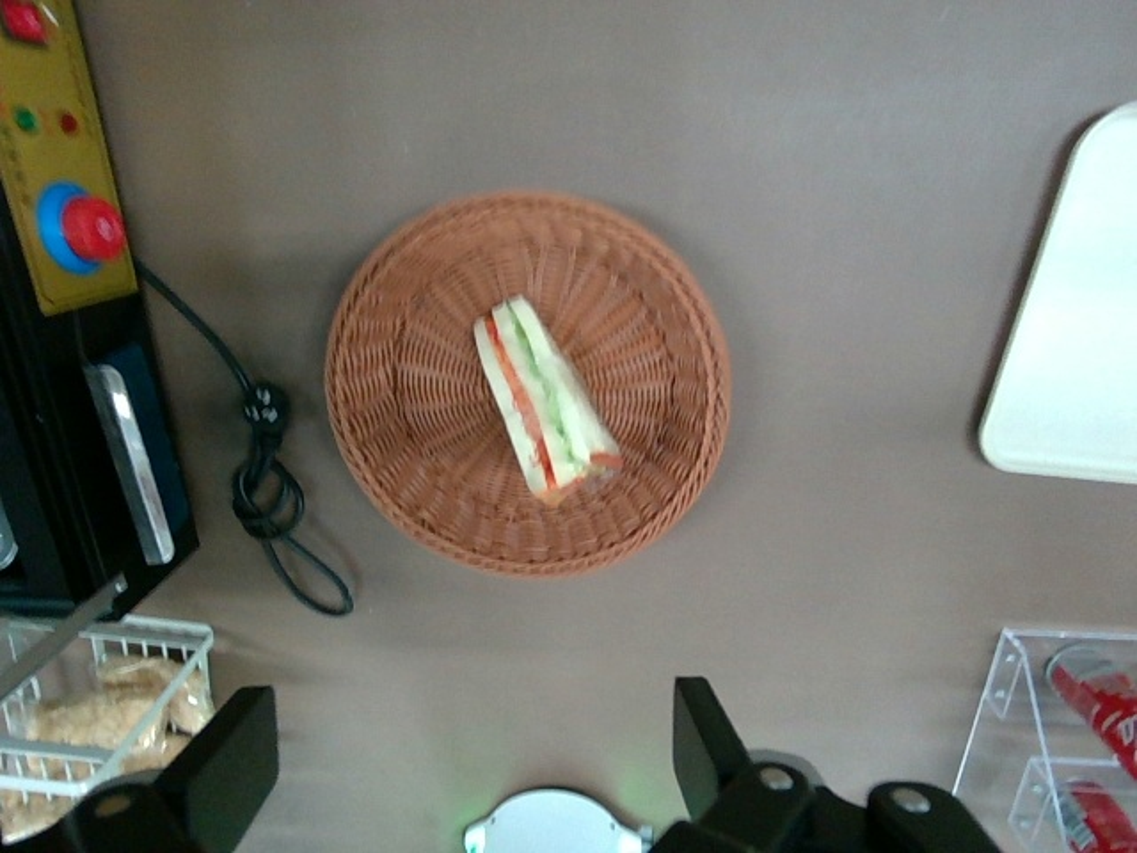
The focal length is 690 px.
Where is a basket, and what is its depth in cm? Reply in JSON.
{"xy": [400, 452], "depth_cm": 55.3}
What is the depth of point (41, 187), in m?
0.432
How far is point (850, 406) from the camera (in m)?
0.546
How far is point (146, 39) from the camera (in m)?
0.475
